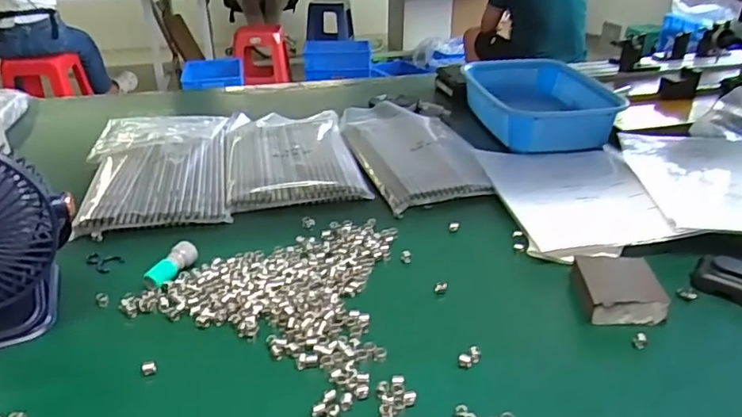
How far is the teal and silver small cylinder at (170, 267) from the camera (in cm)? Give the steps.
Edges: (146, 285), (195, 245)
Real size: about 6.5 cm
Size in pixels = sqrt((195 - 146)^2 + (285 - 245)^2) = 63 px
Focal length: about 560 px
Depth = focal length * real size / size in pixels = 560 * 6.5 / 63 = 57.8 cm
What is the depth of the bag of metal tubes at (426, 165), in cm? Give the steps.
Edges: (344, 111), (494, 192)
Real size: about 25.9 cm
Size in pixels = sqrt((494 - 344)^2 + (192 - 111)^2) = 170 px
Depth = focal length * real size / size in pixels = 560 * 25.9 / 170 = 85.3 cm
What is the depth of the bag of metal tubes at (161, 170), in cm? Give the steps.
Edges: (75, 218), (232, 218)
Real size: about 22.3 cm
Size in pixels = 232 - 75 = 157 px
Depth = focal length * real size / size in pixels = 560 * 22.3 / 157 = 79.5 cm
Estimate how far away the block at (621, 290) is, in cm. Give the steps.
Edges: (576, 293), (667, 293)
Real size: about 8.7 cm
Size in pixels = 667 - 576 = 91 px
Depth = focal length * real size / size in pixels = 560 * 8.7 / 91 = 53.5 cm
